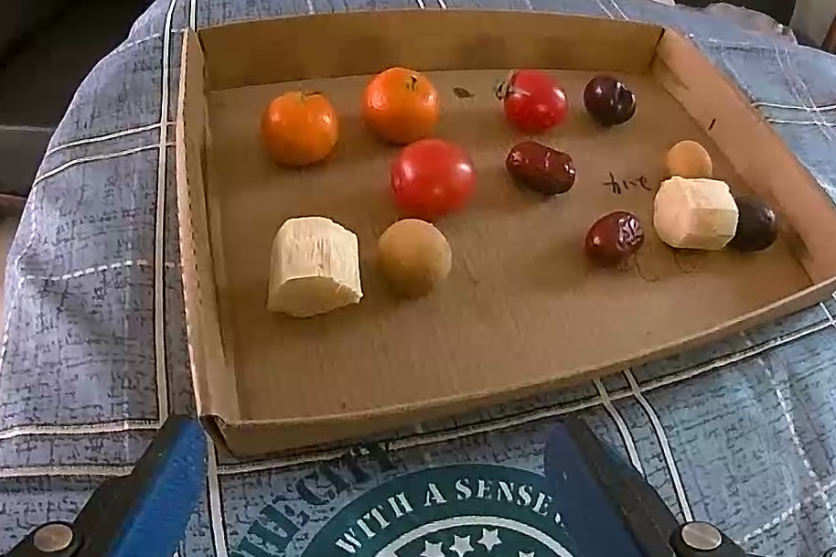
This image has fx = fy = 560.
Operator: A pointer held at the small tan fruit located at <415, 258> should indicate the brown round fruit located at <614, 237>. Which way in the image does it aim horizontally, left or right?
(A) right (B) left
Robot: (A) right
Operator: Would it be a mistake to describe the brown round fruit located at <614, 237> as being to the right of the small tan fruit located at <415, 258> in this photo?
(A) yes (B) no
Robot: (B) no
